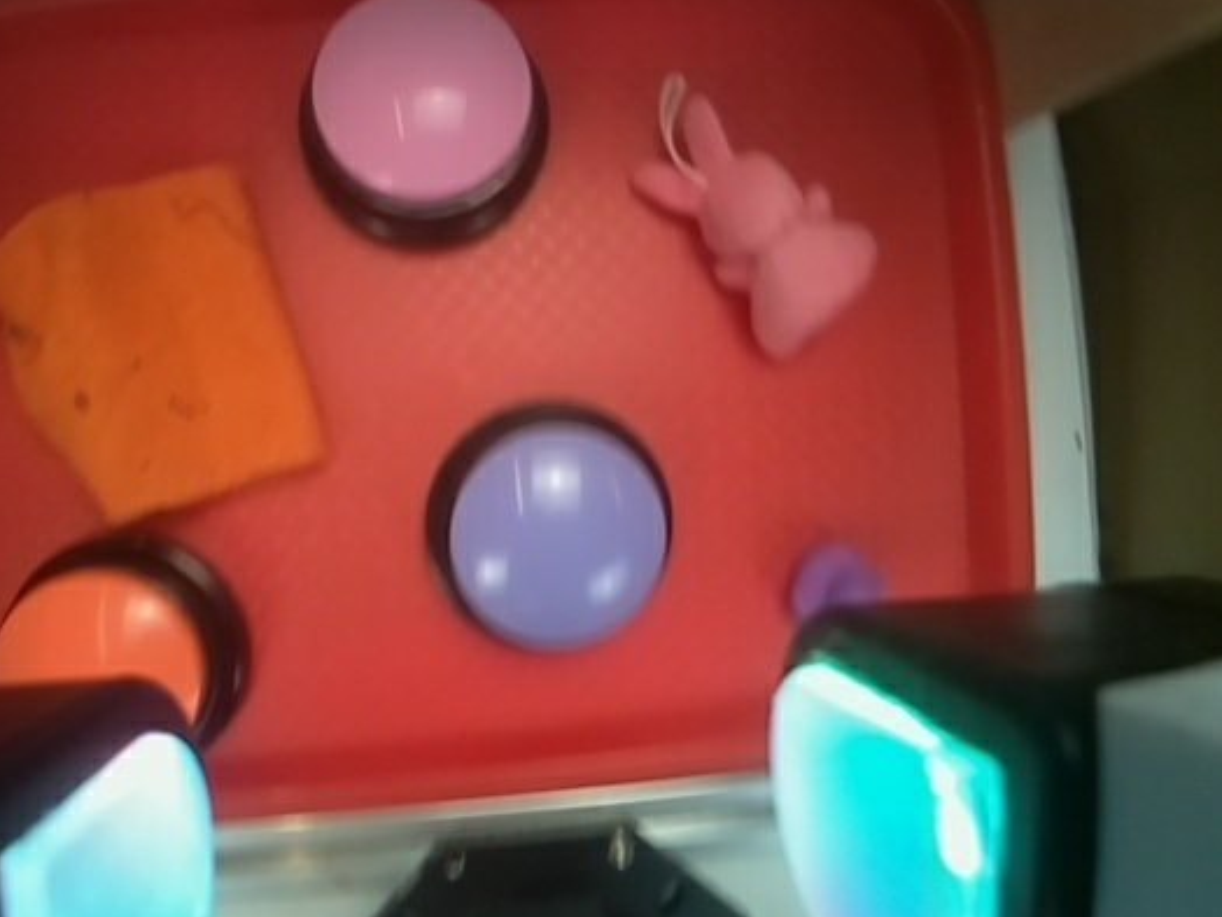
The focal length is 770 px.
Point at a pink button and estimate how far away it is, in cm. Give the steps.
Position in the image: (420, 96)
Edges: (308, 93), (532, 104)
Apparent size = sqrt((532 - 308)^2 + (104 - 93)^2) = 224 px
True size: about 7.1 cm
Distance = focal length * true size / apparent size = 770 * 7.1 / 224 = 24.4 cm
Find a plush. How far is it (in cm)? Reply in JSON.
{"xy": [773, 236], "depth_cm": 25.2}
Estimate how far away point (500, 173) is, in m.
0.250
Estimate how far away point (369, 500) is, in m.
0.274
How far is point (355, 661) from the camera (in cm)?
27.5
